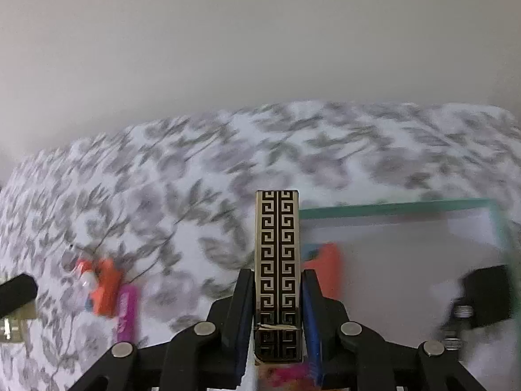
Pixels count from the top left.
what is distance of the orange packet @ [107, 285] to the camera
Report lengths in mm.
263mm
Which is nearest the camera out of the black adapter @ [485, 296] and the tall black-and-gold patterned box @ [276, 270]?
the tall black-and-gold patterned box
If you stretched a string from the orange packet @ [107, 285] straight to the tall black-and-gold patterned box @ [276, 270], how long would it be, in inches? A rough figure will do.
10in
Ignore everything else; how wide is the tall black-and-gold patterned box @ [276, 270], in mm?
19mm
